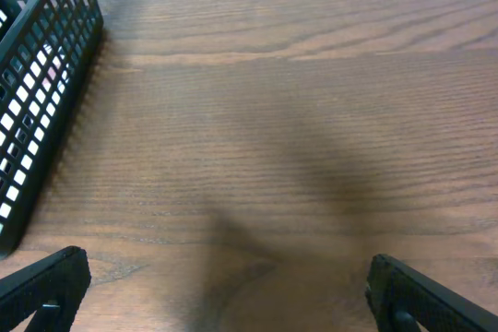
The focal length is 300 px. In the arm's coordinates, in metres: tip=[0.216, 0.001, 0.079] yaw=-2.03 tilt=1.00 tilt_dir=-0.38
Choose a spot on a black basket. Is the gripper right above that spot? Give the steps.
Black basket: pixel (14, 46)
Going straight down, the gripper lands at: (244, 309)
Error right in the picture ≈ -0.138 m
Error up in the picture ≈ 0.143 m
Picture right, in the arm's axes = (cos(yaw), sin(yaw)) = (cos(-2.03), sin(-2.03)) = (-0.443, -0.896)
Picture up, in the arm's axes = (-sin(yaw), cos(yaw)) = (0.896, -0.443)
Move = error right * picture right + error up * picture up = -0.138 * (-0.443, -0.896) + 0.143 * (0.896, -0.443) = (0.189, 0.060) m
New position = tip + move = (0.216, 0.001) + (0.189, 0.060) = (0.405, 0.061) m
Distance to move = sqrt(0.189^2 + 0.060^2) = 0.198 m
Lined up (within 0.02 m)? 0.198 >= 0.02, so no
